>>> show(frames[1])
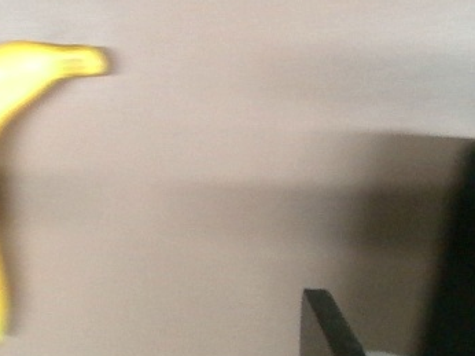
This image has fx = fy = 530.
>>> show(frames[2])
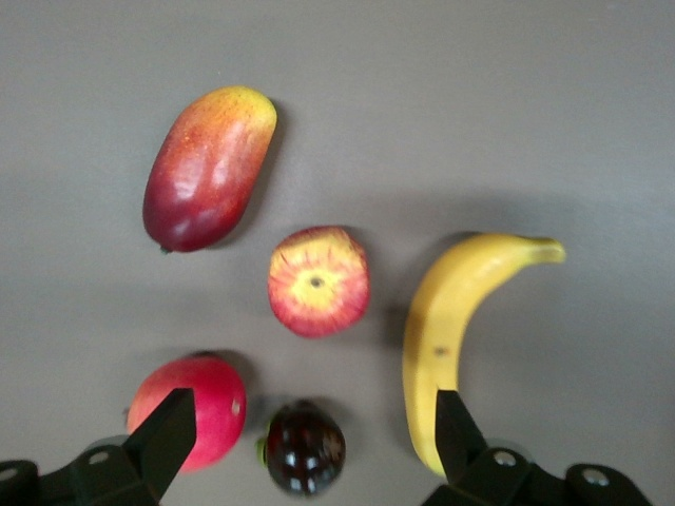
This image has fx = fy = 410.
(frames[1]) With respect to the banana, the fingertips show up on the right side of the frame.
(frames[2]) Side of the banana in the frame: right.
